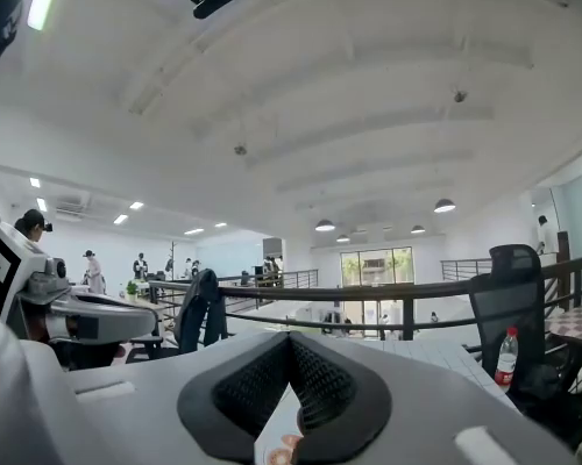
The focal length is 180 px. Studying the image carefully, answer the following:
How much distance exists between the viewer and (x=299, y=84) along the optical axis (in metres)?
1.959

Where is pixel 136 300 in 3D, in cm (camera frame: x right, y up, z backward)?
(-193.9, -82.7, -168.2)

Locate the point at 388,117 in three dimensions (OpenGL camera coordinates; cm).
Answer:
(160.7, 192.8, -244.7)

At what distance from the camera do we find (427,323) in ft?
2.432

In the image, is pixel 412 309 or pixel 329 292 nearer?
pixel 412 309

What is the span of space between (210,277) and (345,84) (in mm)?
2822

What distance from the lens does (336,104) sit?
2.275 meters

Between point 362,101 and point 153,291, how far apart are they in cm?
399.1

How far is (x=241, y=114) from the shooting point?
2311 millimetres

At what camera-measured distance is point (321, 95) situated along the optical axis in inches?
84.42

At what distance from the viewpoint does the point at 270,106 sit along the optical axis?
2.250m

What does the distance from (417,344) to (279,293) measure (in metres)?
0.851

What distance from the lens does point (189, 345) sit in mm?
969

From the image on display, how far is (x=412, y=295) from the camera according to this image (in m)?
0.793

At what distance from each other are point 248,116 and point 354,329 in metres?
2.929

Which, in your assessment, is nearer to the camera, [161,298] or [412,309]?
[412,309]

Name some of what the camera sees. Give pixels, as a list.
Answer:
- tabletop [441, 355]
